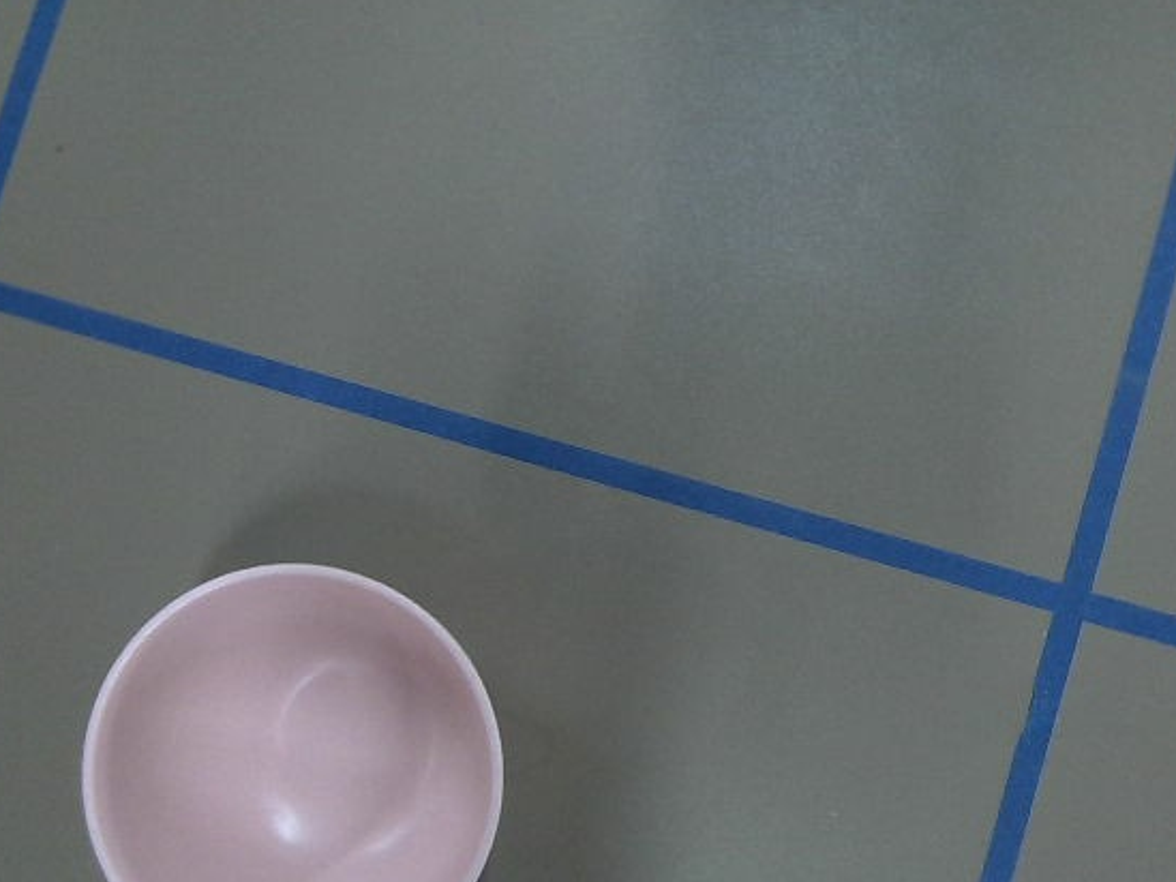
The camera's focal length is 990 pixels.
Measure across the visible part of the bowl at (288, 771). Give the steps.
True size ≈ 11.9 cm
Edge pixels: (82, 779), (502, 779)
Size in pixels = 502 − 82 = 420 px
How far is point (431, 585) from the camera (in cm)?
34.6
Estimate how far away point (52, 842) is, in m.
0.343
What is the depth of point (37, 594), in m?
0.349
